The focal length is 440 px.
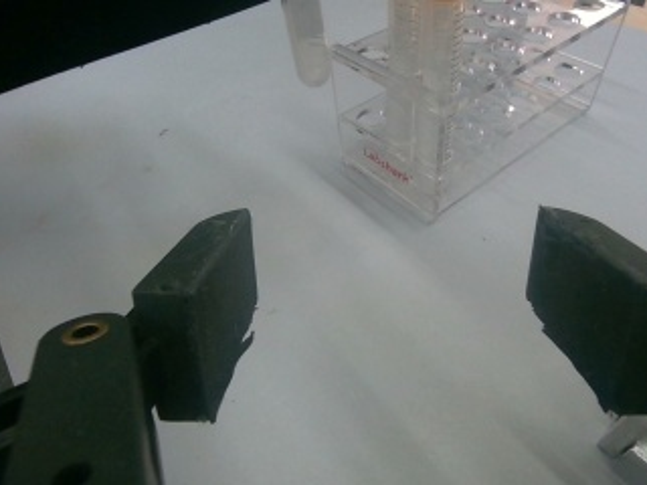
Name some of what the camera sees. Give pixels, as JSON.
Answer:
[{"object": "clear rack", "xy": [459, 112]}]

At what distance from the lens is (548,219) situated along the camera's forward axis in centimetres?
8.9

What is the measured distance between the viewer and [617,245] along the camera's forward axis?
7.7 cm

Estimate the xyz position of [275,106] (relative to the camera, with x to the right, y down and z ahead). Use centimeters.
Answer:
(-3.4, -10.1, 32.9)

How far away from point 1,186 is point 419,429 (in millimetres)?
298

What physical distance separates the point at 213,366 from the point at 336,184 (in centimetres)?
19.4

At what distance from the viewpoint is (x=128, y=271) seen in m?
0.237

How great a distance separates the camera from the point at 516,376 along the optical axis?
0.567 feet

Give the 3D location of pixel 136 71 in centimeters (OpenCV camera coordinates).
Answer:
(-15.8, -14.5, 38.5)

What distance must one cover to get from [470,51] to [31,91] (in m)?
0.353

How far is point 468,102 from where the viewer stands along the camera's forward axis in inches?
7.44

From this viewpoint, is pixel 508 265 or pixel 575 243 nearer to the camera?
pixel 575 243

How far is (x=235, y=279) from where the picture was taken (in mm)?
93

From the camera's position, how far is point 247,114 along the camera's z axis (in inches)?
12.82

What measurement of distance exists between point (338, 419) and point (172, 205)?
16.4cm

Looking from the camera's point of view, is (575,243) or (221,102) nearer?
(575,243)

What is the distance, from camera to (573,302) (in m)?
0.083

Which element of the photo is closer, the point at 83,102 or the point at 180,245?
the point at 180,245
